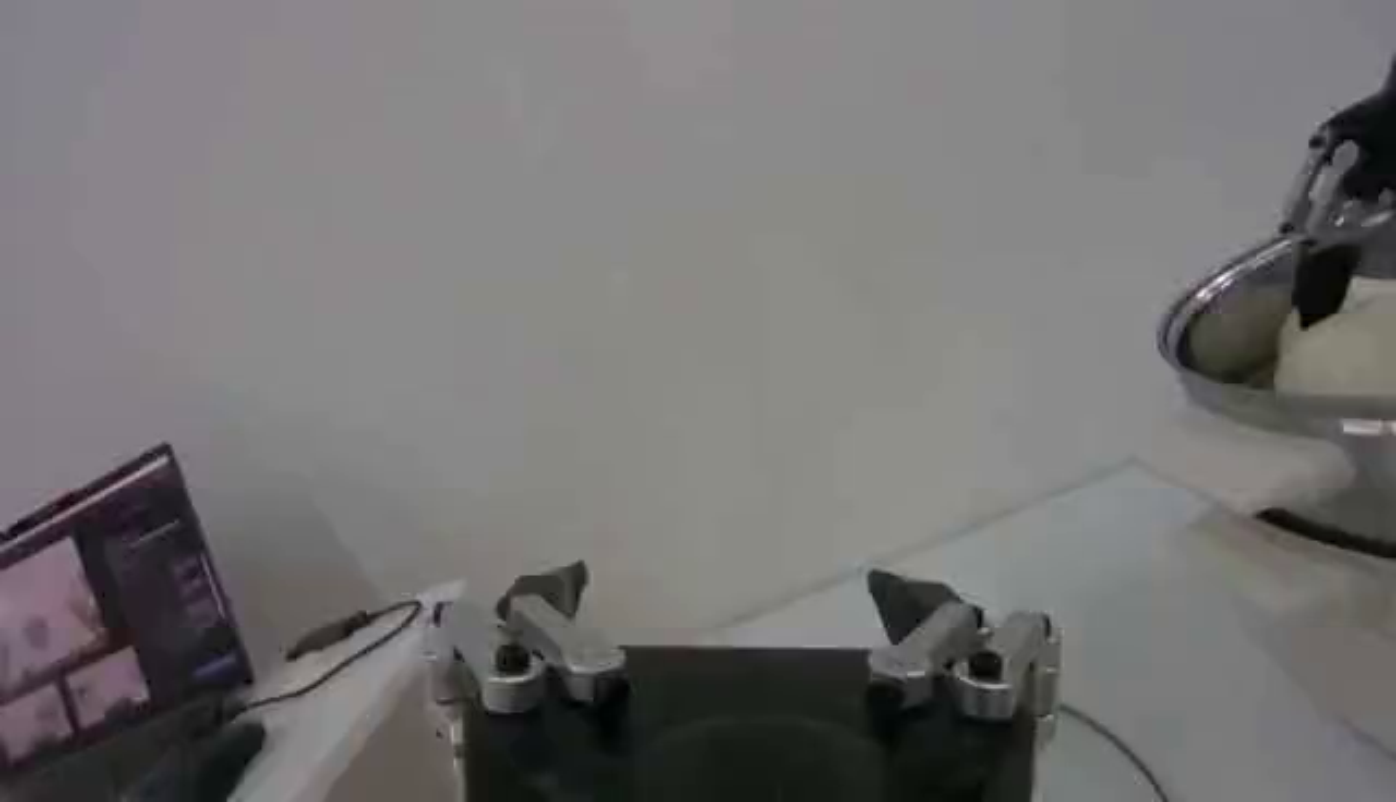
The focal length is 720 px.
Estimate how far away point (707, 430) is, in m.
0.74
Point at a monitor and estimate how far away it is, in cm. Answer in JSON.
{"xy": [118, 628], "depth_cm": 72.9}
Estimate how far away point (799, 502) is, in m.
0.75
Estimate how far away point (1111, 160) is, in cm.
62.0
